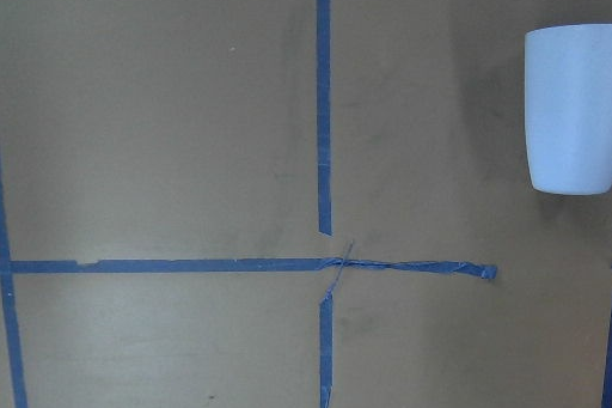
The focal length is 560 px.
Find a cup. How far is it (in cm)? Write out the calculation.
Pixel: (583, 69)
Edges: (586, 24), (586, 194)
Size in the image = 194 - 24 = 170 px
Physical size ~ 10.5 cm
Distance = focal length * physical size / size in the image = 560 * 10.5 / 170 = 34.6 cm
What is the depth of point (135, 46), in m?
0.394
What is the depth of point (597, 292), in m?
0.447
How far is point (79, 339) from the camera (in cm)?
43.5
